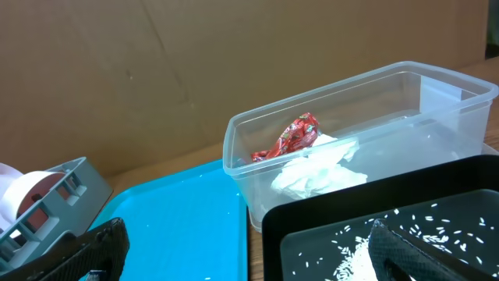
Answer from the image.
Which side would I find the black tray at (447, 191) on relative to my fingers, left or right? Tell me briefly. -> Right, no doubt.
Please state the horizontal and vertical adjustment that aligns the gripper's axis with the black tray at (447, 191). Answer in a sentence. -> You'd move 225 mm right and 100 mm down.
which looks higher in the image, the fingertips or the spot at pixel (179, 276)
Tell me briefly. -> The fingertips are higher in the image.
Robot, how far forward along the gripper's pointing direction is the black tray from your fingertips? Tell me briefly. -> Something like 163 mm.
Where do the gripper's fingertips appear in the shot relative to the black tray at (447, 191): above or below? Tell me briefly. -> In the shot, the gripper's fingertips are below the black tray at (447, 191).
